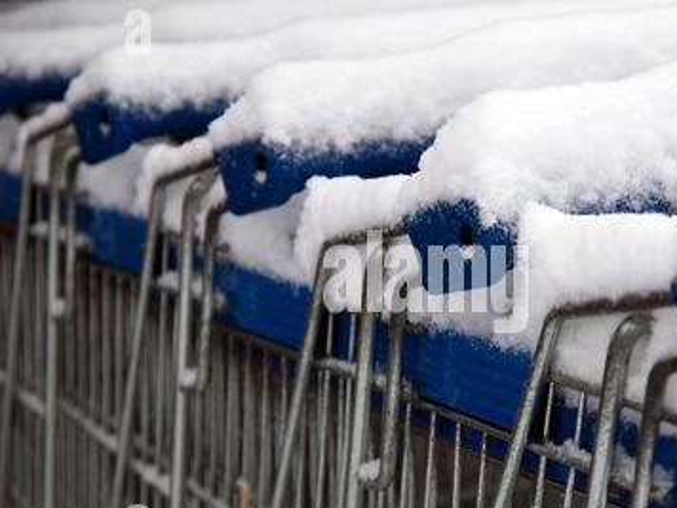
Tell me if the snow-covered plastic grip @ x=295, y=168 is farther away than the chrome metal rod @ x=54, y=354.
(A) No
(B) Yes
=> (A)
From the camera, how far is the spot at pixel x=618, y=183?
(A) 1790 millimetres
(B) 1018 millimetres
(C) 578 millimetres
=> (B)
Give me the range from the camera to the spot at pixel x=37, y=293.
(A) 963 millimetres
(B) 1687 millimetres
(C) 2955 millimetres
(D) 550 millimetres
=> (B)
